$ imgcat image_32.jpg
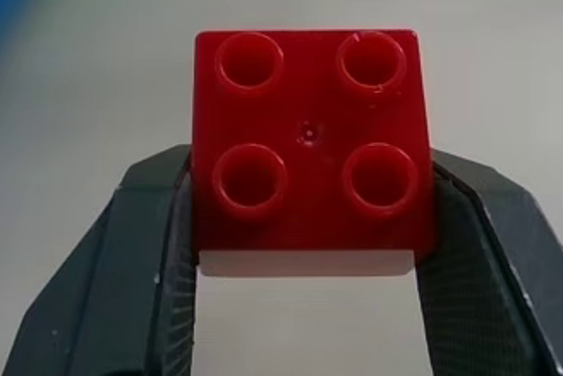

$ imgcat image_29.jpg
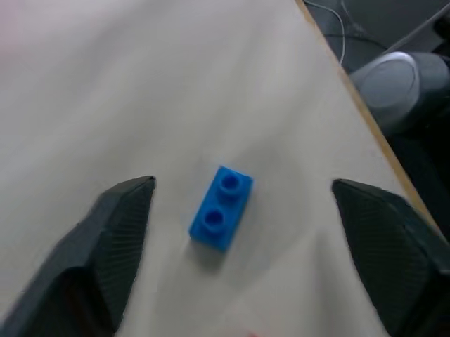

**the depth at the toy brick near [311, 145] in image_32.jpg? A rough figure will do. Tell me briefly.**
From the lens, the toy brick near [311, 145] in image_32.jpg is about 9 cm away.

